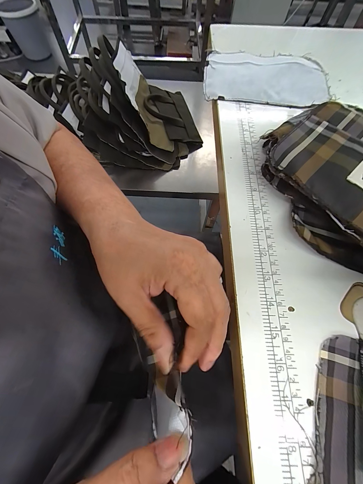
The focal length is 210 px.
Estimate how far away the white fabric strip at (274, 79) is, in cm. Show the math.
Edges: (203, 75), (328, 83)
Real size ≈ 19.9 cm
Size in pixels = sqrt((328 - 203)^2 + (83 - 75)^2) = 125 px
Depth = focal length * real size / size in pixels = 210 * 19.9 / 125 = 33.4 cm
